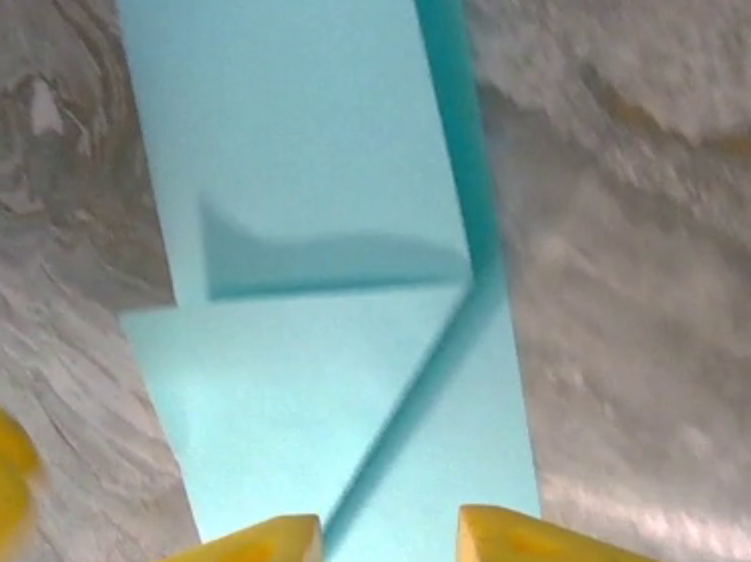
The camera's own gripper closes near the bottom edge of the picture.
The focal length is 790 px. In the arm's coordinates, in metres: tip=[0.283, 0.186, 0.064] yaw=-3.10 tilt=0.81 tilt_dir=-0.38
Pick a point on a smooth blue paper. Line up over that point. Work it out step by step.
Smooth blue paper: pixel (332, 362)
Where the gripper would land: (599, 433)
Offset right in the picture: about -0.063 m
Offset up in the picture: about 0.002 m
Picture right, in the arm's axes = (cos(yaw), sin(yaw)) = (cos(-3.10), sin(-3.10)) = (-0.999, -0.042)
Picture up, in the arm's axes = (-sin(yaw), cos(yaw)) = (0.042, -0.999)
Move = offset right * picture right + offset up * picture up = -0.063 * (-0.999, -0.042) + 0.002 * (0.042, -0.999) = (0.063, 0.001) m
Target = tip + move = (0.283, 0.186) + (0.063, 0.001) = (0.346, 0.187) m
Length of the move = sqrt(0.063^2 + 0.001^2) = 0.063 m
Lined up before moving (within 0.02 m)? 0.063 >= 0.02, so no
